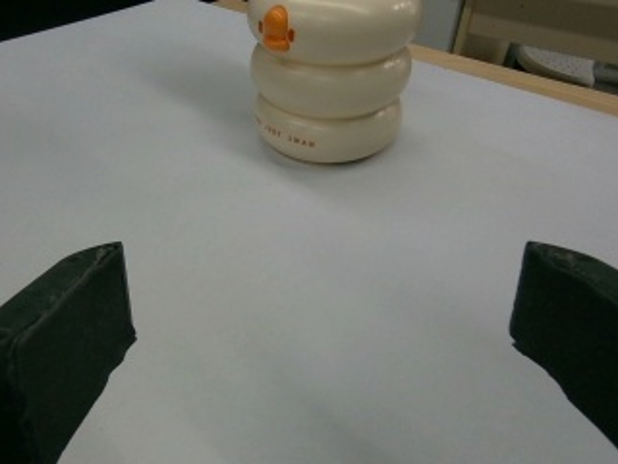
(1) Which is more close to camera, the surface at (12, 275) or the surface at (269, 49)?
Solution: surface at (12, 275)
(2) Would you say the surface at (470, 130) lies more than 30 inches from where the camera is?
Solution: no
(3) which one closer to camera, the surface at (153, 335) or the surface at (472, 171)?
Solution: surface at (153, 335)
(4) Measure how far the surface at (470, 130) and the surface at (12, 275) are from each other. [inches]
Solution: 12.2
